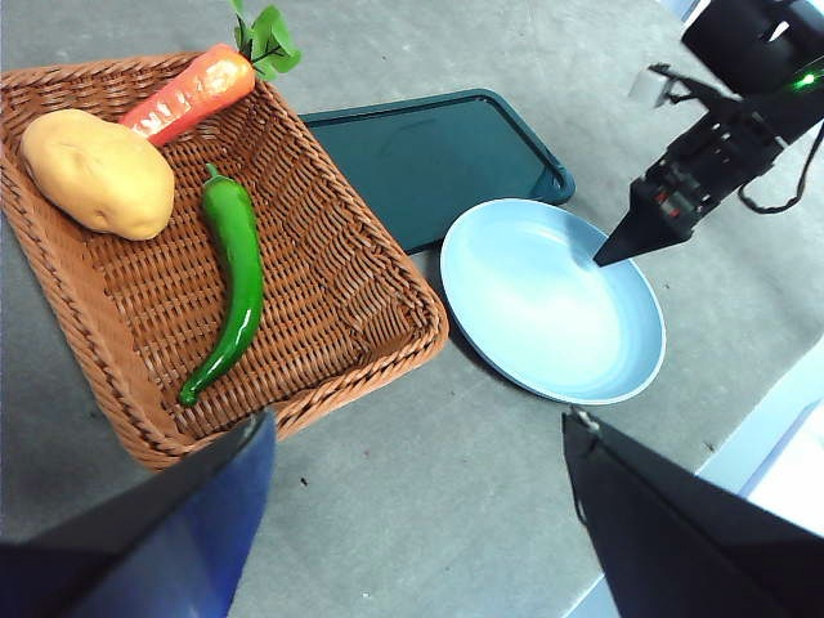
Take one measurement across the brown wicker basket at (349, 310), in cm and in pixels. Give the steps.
Physical size ≈ 20.1 cm
Edges: (49, 303), (331, 162)
Apparent size = √((331 − 49)² + (303 − 162)²) = 315 px
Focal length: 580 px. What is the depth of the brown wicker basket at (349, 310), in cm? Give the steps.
Depth = focal length × physical size / apparent size = 580 × 20.1 / 315 = 37.0 cm
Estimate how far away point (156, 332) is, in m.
0.36
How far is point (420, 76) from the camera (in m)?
0.62
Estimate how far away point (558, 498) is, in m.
0.40
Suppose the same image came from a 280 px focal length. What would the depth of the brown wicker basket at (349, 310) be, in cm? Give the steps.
Depth = focal length × physical size / apparent size = 280 × 20.1 / 315 = 17.9 cm
